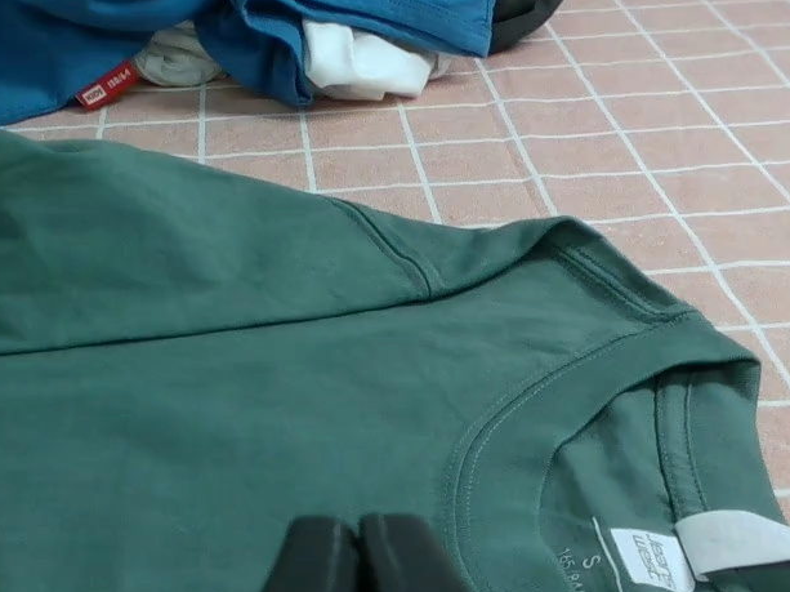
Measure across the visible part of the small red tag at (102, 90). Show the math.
Physical span ~ 3.1 cm
Edge pixels: (82, 105), (134, 69)
Span in the image = sqrt((134 - 82)**2 + (105 - 69)**2) = 63 px
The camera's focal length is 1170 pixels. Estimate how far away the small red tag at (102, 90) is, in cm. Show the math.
Depth = focal length * physical span / span in the image = 1170 * 3.1 / 63 = 57.6 cm
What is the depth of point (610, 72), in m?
0.60
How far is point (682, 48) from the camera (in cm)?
62.7
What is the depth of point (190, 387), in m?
0.39
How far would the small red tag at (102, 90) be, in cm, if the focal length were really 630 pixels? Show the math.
Depth = focal length * physical span / span in the image = 630 * 3.1 / 63 = 31.0 cm
